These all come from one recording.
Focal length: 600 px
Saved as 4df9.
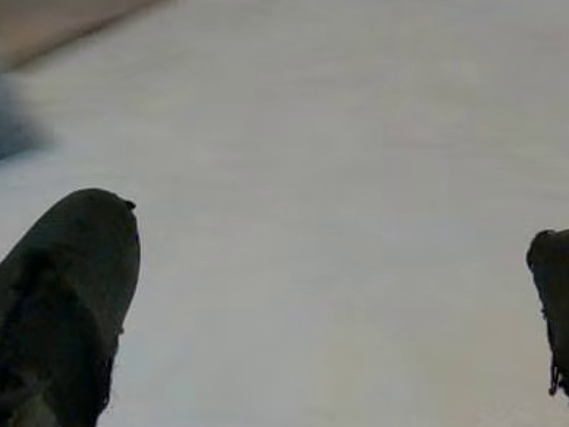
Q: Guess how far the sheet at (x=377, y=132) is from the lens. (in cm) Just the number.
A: 50.2
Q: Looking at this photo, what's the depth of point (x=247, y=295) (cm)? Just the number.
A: 35.3
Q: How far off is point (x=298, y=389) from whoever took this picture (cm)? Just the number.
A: 29.7
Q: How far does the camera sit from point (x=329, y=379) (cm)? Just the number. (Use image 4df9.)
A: 30.1
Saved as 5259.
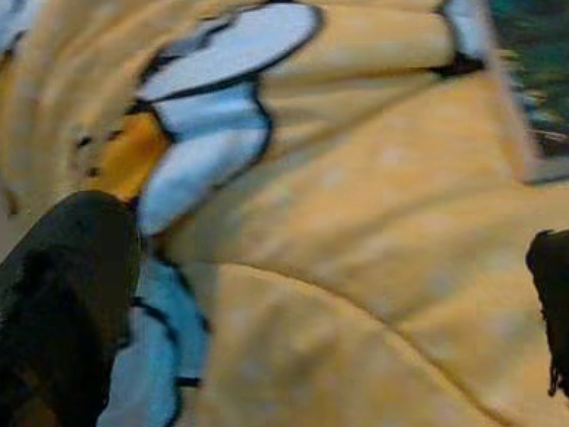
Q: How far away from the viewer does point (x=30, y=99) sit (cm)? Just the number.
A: 40.8
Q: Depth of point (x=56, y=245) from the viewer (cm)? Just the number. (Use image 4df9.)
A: 7.9
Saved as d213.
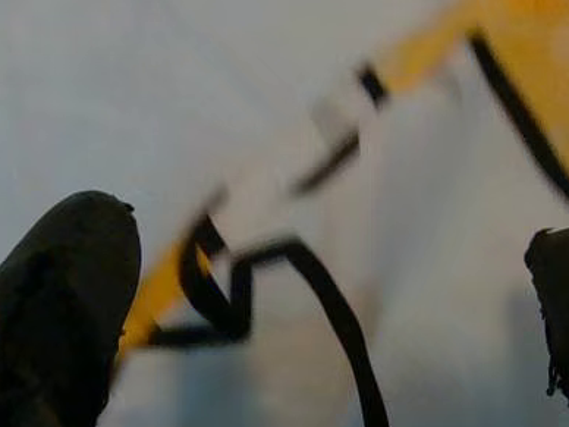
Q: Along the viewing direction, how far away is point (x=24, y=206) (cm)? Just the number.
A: 16.9
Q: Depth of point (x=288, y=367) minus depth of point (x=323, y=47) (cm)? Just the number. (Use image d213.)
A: -2.9
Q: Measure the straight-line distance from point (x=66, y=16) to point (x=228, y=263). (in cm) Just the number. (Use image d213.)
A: 10.0
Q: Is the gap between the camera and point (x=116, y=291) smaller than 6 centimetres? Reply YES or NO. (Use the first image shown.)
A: NO
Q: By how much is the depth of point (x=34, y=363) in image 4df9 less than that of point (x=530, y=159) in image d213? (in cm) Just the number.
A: 8.4
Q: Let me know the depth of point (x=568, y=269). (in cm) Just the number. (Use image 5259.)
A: 9.2
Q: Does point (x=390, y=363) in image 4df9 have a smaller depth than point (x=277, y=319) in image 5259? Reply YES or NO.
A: NO
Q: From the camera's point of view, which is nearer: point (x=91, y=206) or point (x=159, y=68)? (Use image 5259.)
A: point (x=91, y=206)
